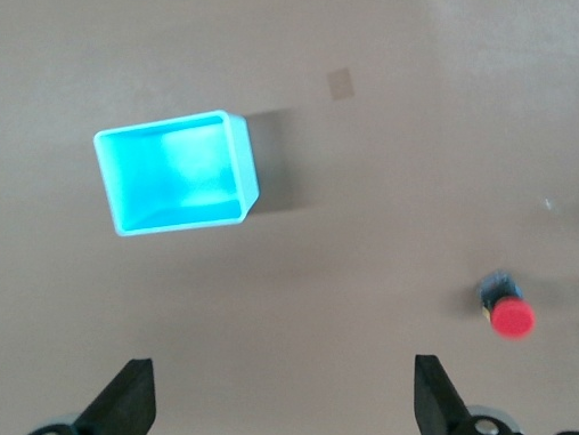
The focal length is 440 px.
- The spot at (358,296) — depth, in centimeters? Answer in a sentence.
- The spot at (358,296) sits 50.3 centimeters from the camera.
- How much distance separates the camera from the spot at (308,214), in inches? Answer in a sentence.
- The distance between the lens and the spot at (308,214) is 19.3 inches.
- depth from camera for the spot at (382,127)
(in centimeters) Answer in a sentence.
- The z-distance from the camera to the spot at (382,127) is 44.8 centimeters.
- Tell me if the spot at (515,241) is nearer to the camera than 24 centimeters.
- Nope.
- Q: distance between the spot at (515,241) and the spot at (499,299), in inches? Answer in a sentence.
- As the crow flies, the spot at (515,241) to the spot at (499,299) is 3.0 inches.
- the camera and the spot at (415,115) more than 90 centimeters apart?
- Nope.
